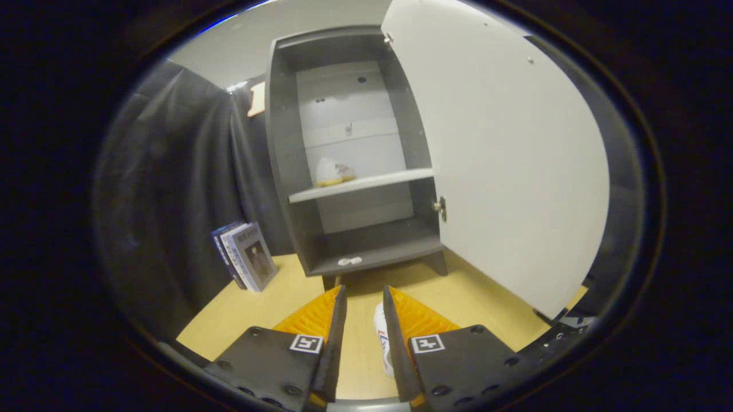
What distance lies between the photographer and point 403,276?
51.0 centimetres

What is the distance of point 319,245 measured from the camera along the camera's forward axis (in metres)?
0.510

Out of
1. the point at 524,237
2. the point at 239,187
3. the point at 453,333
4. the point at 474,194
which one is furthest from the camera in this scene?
the point at 239,187

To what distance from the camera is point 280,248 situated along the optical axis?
944mm

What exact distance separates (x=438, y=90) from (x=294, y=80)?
0.569 meters

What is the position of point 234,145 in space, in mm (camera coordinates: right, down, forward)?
(-762, -434, 773)

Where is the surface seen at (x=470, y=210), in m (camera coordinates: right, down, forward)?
(0.173, -0.006, 0.296)

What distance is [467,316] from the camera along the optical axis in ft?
0.982

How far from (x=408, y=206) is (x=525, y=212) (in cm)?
48.5

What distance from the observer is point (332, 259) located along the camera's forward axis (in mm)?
441

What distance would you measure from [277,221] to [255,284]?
500mm

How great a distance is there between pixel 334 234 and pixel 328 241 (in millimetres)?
60

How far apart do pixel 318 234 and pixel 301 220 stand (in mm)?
125

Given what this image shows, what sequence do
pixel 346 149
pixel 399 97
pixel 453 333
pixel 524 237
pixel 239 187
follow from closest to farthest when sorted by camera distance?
pixel 453 333 → pixel 524 237 → pixel 399 97 → pixel 346 149 → pixel 239 187

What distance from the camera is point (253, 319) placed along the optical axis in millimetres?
347

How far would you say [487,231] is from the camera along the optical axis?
0.851 ft

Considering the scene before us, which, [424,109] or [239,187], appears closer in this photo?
[424,109]

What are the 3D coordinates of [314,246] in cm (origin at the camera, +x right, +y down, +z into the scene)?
(-14.7, 10.0, 46.5)

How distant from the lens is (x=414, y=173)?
0.399 meters

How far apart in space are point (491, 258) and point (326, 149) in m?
0.597

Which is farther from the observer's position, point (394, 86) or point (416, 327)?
point (394, 86)

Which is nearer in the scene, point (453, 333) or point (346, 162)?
point (453, 333)

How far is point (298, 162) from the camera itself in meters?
0.487
